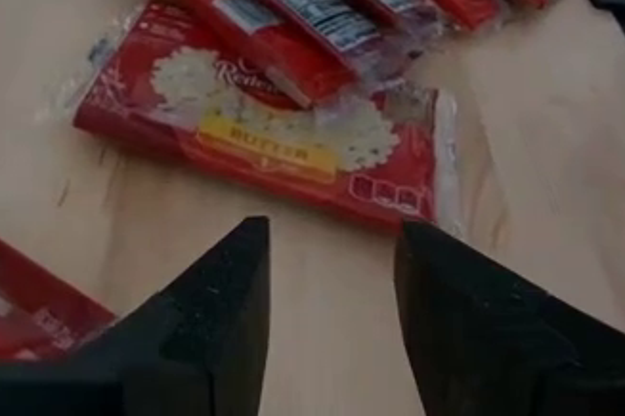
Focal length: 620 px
[request] Could the gripper sweep through the whole left half of the photo and hit the part of the red popcorn bag at (176, 98)?
A. yes
B. no
[reply] A
[request] To move the red popcorn bag at (176, 98) farther from the frame's centre, would a left or right pan of the camera help?
A. right
B. left
[reply] A
